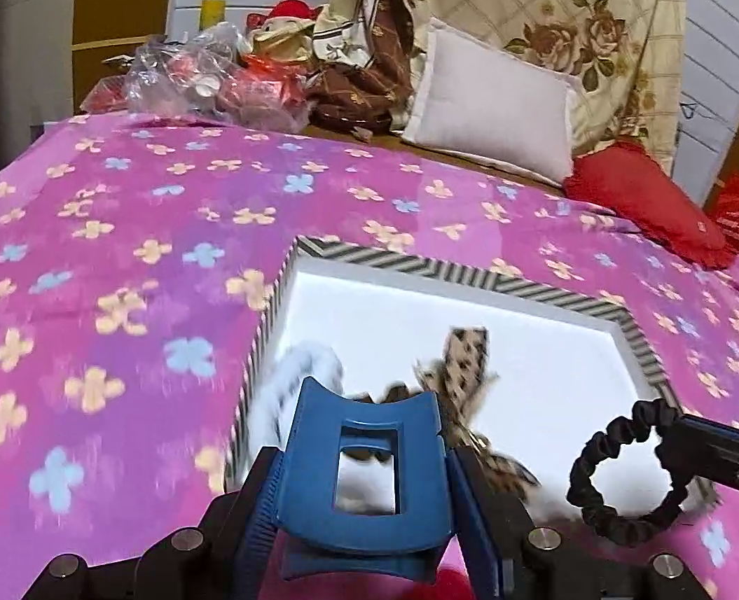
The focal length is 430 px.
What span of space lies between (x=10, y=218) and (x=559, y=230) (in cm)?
70.3

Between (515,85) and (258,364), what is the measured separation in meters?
0.947

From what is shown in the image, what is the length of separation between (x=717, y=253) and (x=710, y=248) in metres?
0.028

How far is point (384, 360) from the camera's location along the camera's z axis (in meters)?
0.306

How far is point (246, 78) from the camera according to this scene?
30.57 inches

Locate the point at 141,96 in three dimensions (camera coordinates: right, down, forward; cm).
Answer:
(-41.0, -38.4, 64.7)

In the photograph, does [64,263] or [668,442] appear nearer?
[668,442]

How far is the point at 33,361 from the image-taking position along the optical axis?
239 millimetres

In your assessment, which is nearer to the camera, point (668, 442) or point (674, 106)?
point (668, 442)

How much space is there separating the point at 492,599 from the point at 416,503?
0.122 feet

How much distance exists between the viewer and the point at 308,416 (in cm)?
13.0

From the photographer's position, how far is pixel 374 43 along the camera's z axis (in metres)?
0.833

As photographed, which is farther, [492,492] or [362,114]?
[362,114]

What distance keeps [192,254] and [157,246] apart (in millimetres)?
39

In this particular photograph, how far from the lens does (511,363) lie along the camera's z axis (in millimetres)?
330

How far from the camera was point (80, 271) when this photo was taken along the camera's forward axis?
32.5 centimetres

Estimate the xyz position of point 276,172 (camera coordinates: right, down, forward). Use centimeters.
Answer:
(-12.2, -17.1, 54.8)

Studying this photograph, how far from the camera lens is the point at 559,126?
91.2 cm

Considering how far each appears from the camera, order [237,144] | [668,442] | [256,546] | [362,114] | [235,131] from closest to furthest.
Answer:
1. [256,546]
2. [668,442]
3. [237,144]
4. [235,131]
5. [362,114]

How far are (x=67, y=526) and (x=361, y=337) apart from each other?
237 millimetres

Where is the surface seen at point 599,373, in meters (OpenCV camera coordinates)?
(0.206, 0.061, 0.343)

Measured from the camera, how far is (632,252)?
61.2cm

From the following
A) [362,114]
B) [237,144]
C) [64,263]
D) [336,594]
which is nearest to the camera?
[336,594]
